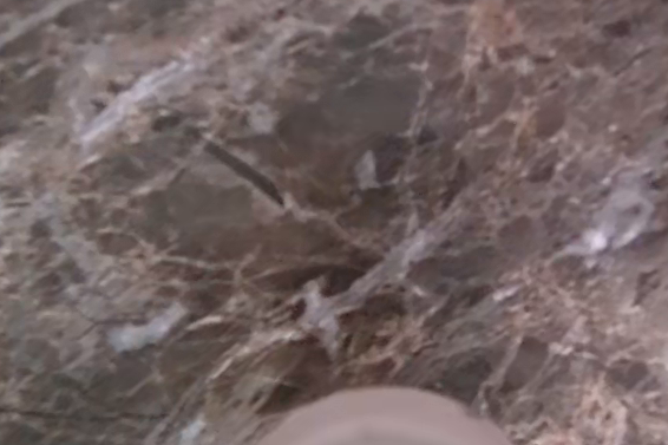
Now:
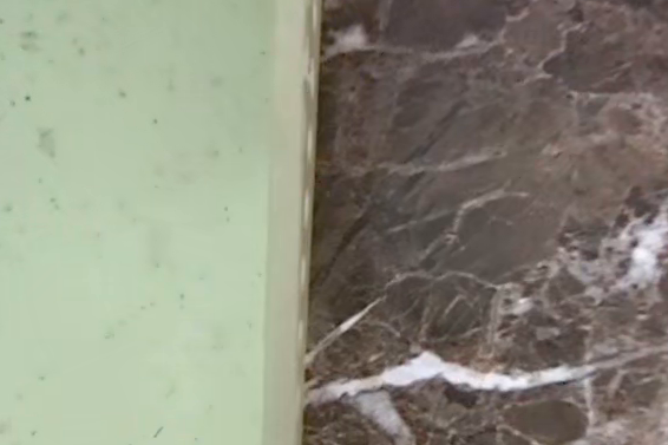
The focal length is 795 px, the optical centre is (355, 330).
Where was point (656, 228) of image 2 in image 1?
out of view
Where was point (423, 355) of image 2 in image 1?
out of view
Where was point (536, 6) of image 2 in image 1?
out of view
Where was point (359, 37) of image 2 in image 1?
out of view
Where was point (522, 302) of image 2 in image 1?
out of view
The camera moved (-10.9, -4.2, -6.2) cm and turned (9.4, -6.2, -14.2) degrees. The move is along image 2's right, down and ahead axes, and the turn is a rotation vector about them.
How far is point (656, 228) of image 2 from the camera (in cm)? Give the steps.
Same point in image 1: out of view, so can't triangulate
Estimated depth ≈ 21.0 cm
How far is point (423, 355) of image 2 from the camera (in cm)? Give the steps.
Same point in image 1: out of view, so can't triangulate
Estimated depth ≈ 21.6 cm
